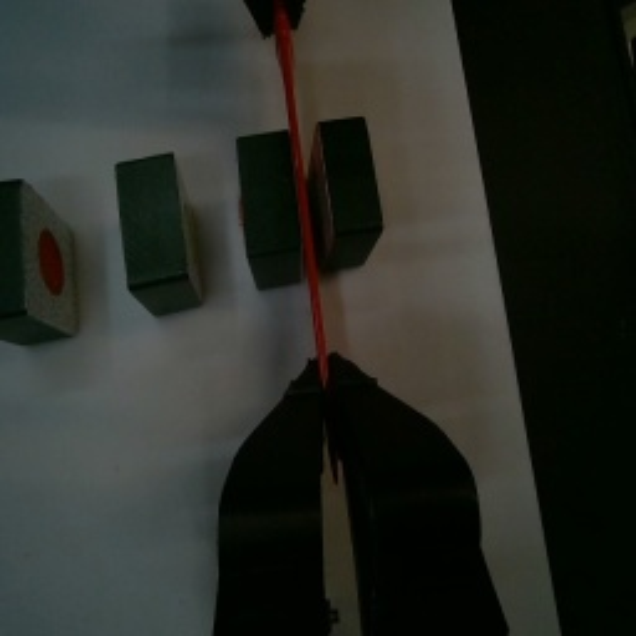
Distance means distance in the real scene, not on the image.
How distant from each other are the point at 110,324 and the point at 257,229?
70mm

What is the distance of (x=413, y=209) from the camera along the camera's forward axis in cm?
16.9

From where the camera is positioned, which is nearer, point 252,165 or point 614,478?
point 252,165

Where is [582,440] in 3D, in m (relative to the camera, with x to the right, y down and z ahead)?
(0.114, 0.038, 0.164)

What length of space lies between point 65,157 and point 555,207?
0.21 m

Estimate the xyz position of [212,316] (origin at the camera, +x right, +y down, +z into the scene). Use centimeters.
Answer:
(-4.3, -0.2, 15.4)

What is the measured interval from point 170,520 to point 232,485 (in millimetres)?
85

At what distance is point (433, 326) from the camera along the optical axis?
0.16 metres

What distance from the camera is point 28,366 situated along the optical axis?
0.475 ft

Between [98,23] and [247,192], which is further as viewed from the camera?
[98,23]

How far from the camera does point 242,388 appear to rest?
5.98 inches

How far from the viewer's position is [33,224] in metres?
0.13

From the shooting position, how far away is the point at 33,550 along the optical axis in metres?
0.14

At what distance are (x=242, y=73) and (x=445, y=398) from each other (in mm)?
138

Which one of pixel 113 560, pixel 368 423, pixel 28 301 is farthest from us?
pixel 113 560

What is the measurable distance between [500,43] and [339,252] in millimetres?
124

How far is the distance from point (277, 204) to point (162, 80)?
8.2cm

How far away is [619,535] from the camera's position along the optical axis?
160 millimetres

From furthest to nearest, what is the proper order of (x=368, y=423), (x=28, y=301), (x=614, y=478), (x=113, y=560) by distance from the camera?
(x=614, y=478) > (x=113, y=560) > (x=28, y=301) > (x=368, y=423)

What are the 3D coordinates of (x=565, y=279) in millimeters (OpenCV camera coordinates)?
(112, -15, 172)

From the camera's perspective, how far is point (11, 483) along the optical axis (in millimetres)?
139

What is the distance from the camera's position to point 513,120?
180 mm
